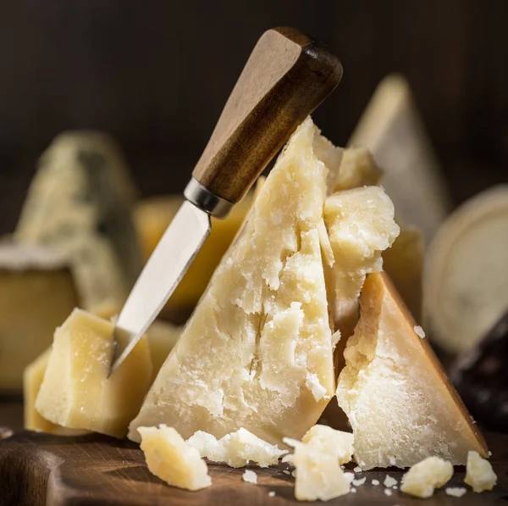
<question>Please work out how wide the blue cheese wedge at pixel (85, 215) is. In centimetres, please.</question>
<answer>About 6.7cm, judging by the image.</answer>
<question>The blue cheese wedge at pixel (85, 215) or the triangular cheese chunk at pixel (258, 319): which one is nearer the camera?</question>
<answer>The triangular cheese chunk is nearer.</answer>
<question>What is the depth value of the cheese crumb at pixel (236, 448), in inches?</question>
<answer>15.5in or so.</answer>
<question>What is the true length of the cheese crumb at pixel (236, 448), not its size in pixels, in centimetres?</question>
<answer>About 3.1cm.</answer>
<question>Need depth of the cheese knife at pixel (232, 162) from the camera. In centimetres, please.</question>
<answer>Approximately 40.5cm.</answer>
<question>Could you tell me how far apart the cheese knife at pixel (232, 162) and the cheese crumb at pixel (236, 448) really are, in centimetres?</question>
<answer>Best guess: 9.1cm.</answer>
